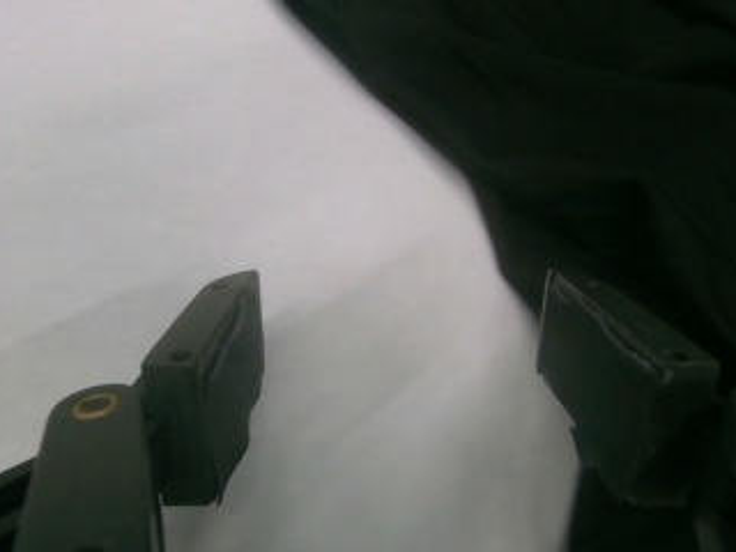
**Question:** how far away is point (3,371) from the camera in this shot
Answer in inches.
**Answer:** 3.9in.

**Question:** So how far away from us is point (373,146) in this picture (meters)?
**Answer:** 0.158m.

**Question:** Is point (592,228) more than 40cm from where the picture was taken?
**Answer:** No.

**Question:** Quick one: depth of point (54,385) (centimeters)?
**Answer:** 10.1cm.

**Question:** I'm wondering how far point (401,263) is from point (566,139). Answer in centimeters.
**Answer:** 7.3cm.

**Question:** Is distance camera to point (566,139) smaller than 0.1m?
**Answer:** No.

